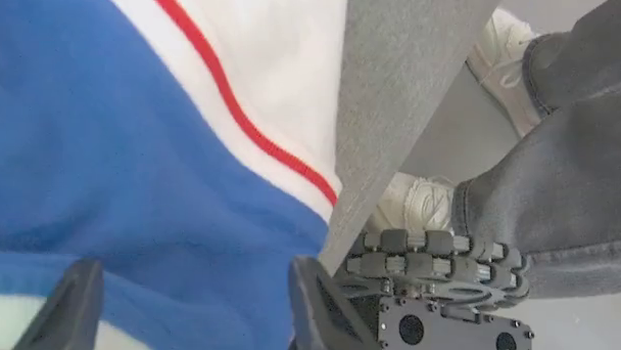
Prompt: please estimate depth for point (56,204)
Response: 11.5 cm.

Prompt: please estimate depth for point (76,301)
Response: 8.3 cm.

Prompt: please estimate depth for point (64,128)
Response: 11.9 cm.

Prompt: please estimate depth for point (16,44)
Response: 11.7 cm.

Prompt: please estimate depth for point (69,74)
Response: 12.1 cm.

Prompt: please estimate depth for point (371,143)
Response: 19.6 cm.

